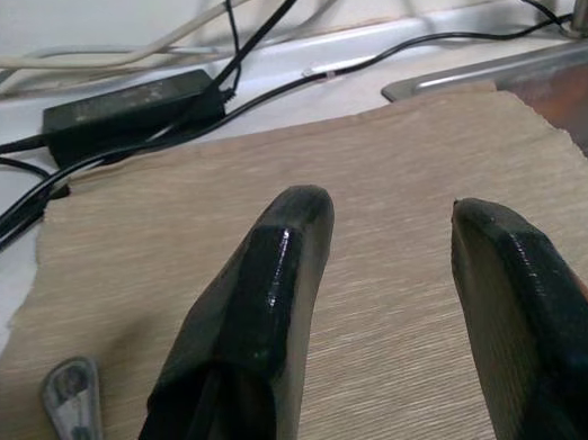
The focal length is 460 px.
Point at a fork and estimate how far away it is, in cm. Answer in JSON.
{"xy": [70, 400], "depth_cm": 18.6}
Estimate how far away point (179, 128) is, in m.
0.369
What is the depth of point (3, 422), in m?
0.184
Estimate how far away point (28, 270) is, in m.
0.256
